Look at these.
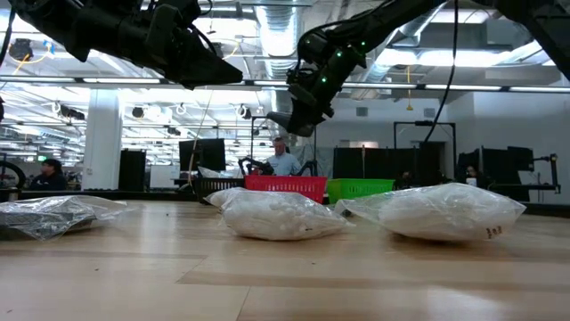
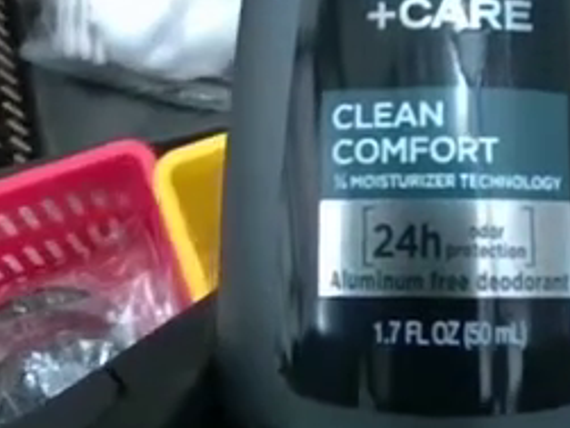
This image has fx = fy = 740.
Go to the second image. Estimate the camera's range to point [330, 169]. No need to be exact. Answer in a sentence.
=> That's 3 in.
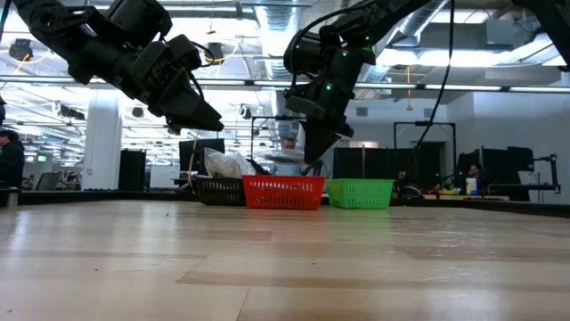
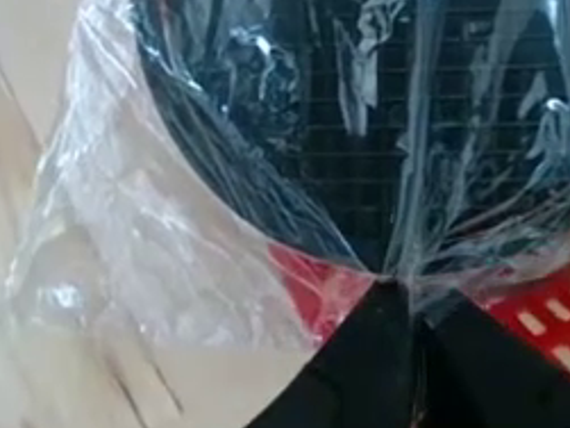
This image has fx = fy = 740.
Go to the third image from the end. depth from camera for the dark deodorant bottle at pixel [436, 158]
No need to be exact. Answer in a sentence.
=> Its depth is about 3 in.
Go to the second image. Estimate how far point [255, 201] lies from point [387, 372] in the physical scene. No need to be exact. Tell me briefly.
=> roughly 1 in
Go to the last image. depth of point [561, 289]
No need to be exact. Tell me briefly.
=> 7 in, roughly.
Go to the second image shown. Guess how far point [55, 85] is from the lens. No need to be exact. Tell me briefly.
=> Close to 11 in.
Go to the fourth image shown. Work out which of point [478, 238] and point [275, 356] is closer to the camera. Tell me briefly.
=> Should be point [478, 238].
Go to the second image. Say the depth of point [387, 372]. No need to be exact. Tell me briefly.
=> Depth: 3 in.
